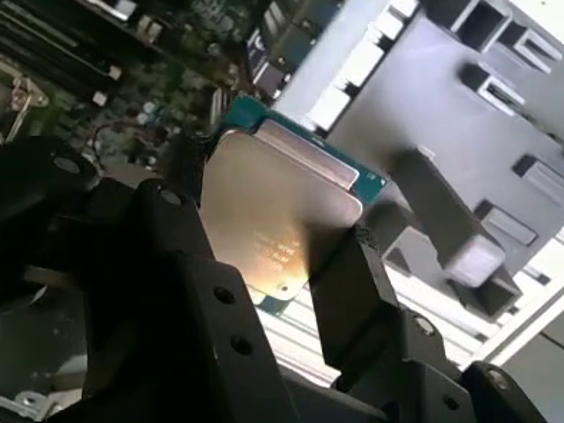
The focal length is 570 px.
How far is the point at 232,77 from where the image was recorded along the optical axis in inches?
12.86

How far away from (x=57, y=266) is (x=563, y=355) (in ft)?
6.245

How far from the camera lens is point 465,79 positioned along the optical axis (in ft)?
1.372

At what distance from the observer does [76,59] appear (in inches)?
14.46

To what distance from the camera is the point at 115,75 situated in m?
0.358

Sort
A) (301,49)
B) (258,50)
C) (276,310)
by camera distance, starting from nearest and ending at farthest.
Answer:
(276,310) → (301,49) → (258,50)

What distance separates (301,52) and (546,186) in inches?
11.17

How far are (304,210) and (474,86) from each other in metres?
0.304

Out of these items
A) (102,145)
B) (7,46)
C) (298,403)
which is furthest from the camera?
(102,145)

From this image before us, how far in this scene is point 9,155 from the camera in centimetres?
9.7

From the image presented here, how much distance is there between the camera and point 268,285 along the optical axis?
15.5 centimetres

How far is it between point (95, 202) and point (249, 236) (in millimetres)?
49

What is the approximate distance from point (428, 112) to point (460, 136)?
1.32 inches

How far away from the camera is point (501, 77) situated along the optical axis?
1.366 feet

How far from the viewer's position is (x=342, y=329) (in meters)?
0.134

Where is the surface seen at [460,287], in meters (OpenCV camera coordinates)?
(0.155, 0.067, 0.499)

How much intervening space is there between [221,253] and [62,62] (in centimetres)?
27.8

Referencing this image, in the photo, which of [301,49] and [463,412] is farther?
[301,49]

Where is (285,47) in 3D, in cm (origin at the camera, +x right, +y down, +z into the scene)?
(0.1, -7.8, 27.1)

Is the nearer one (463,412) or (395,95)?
(463,412)

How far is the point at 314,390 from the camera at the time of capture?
0.285 feet

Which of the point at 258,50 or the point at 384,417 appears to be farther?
the point at 258,50

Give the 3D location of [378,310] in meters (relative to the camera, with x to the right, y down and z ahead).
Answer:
(0.021, 0.022, 0.127)
